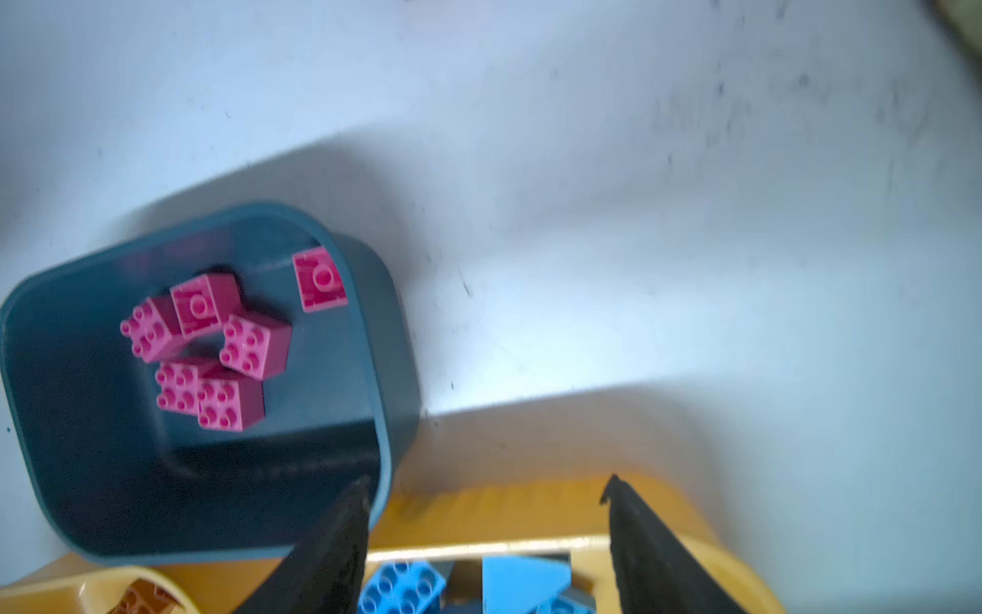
Query: If the end effector should aim straight at the blue brick @ (404, 587), what in-plane move is needed? Answer in a sentence.
Result: Lining up the fingers on the blue brick @ (404, 587) means moving them 1.8in to the left and 5.0in down.
Query: How far do the fingertips need to slide left or right to match up with the pink brick @ (318, 280)? Answer in a sentence.
Result: The sideways correction needed to align the end effector with the pink brick @ (318, 280) is 3.9in to the left.
Query: how much up/down does the arm need to go, in the end effector's frame, to face the pink brick @ (318, 280) straight on
Answer in a sentence.
Result: In the gripper's frame, the pink brick @ (318, 280) sits relative to its pointing line, up or down, at 0.2in up.
